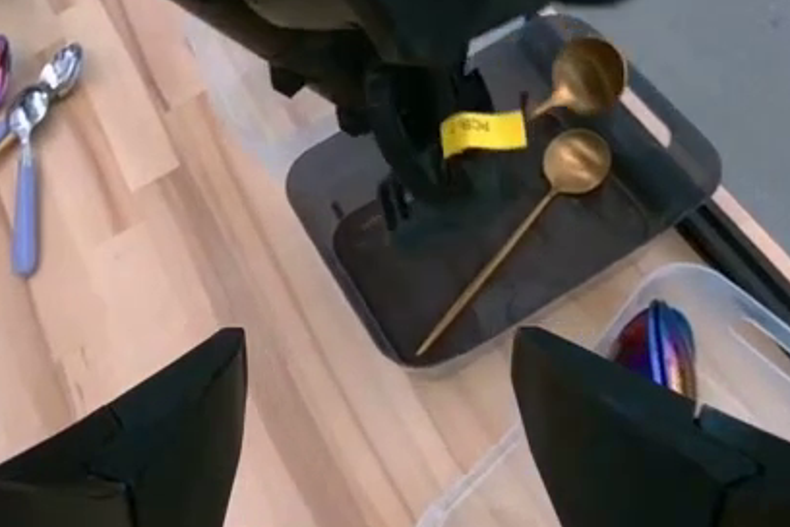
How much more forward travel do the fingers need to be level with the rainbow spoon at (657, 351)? About 0.178 m
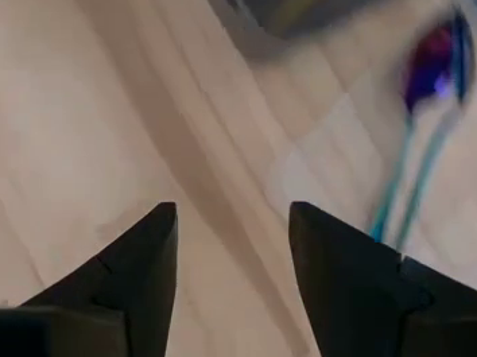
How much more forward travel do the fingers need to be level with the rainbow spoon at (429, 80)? About 0.208 m
